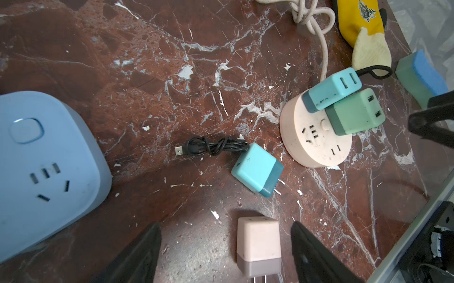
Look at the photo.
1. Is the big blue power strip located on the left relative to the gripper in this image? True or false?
true
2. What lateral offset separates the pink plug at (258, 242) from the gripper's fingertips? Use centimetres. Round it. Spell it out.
right by three centimetres
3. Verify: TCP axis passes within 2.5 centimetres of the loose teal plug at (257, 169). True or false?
false
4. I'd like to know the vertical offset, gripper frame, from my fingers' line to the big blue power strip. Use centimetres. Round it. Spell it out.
up by two centimetres
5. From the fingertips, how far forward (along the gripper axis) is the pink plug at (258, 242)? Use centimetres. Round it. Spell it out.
three centimetres
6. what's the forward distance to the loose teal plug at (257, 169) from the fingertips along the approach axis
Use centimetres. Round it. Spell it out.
eight centimetres
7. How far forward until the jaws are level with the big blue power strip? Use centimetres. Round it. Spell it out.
three centimetres
